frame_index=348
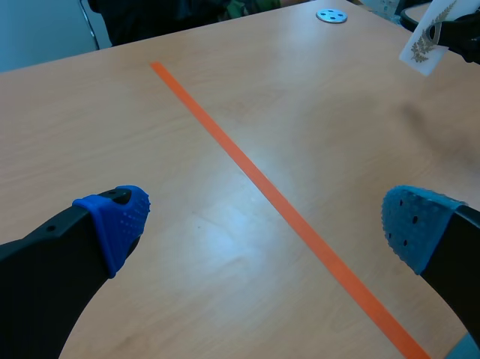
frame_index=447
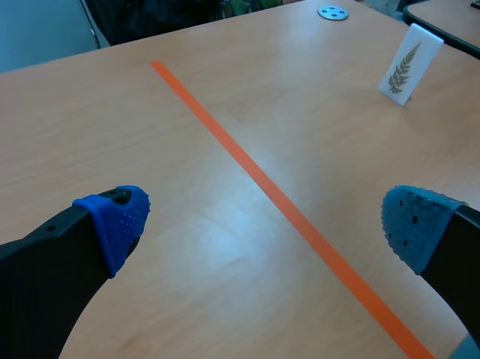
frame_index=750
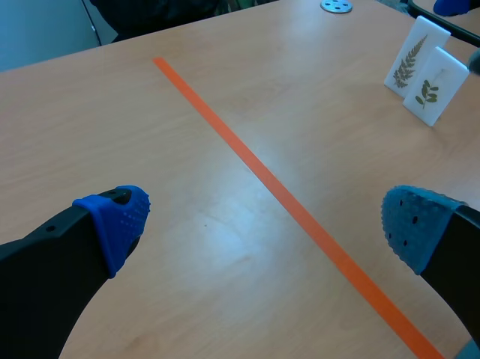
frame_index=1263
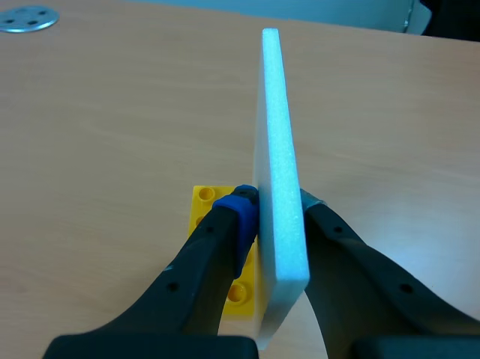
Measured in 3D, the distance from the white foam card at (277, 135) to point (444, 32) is 85 centimeters.
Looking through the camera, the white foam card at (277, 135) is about 9 centimeters away.
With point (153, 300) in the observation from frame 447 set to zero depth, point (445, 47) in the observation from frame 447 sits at 32 centimeters.
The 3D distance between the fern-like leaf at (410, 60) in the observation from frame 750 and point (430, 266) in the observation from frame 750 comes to 47 centimeters.
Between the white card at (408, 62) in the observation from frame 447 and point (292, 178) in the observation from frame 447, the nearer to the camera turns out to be point (292, 178) in the observation from frame 447.
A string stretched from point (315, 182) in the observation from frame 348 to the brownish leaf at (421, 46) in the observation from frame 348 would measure 26 centimeters.
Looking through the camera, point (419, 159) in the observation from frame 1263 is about 26 centimeters away.
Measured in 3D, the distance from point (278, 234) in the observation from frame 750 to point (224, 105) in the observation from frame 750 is 23 centimeters.
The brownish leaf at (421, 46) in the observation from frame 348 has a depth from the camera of 42 centimeters.
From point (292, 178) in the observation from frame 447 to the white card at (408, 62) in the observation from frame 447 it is 28 centimeters.
